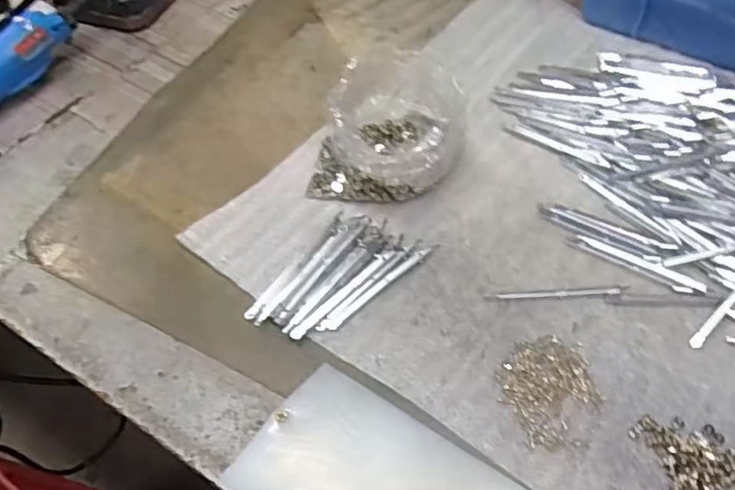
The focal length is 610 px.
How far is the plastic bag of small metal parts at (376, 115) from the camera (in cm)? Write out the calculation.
Edge pixels: (321, 142), (462, 141)
Physical span: about 10.2 cm
Span in the image = sqrt((462 - 321)^2 + (142 - 141)^2) = 141 px
Distance from the camera = focal length * physical span / span in the image = 610 * 10.2 / 141 = 44.1 cm
